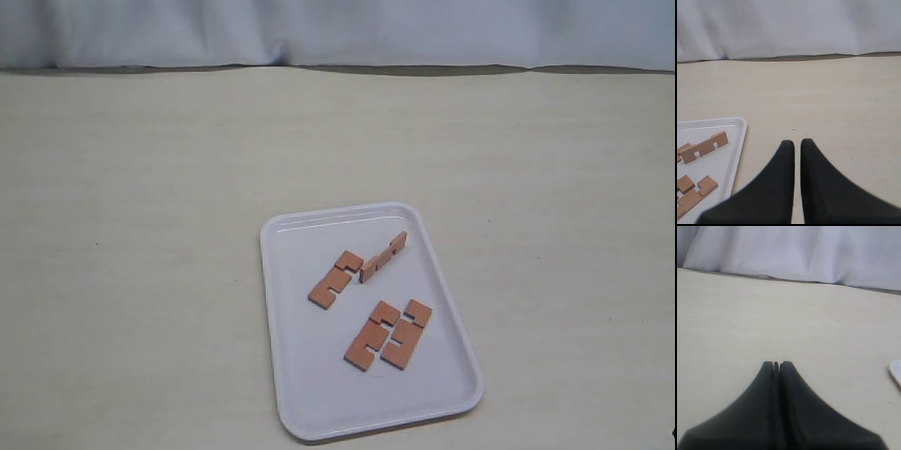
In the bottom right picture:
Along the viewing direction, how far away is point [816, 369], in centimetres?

Roughly 39.2 cm from the viewpoint.

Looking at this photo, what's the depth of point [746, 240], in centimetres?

That's 54.8 cm.

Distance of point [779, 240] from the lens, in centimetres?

Around 55.6 cm.

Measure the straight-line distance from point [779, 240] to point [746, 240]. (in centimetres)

They're about 8.1 cm apart.

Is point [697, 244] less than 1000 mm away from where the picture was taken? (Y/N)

Y

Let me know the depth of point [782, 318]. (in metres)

The camera is 0.504 m from point [782, 318].

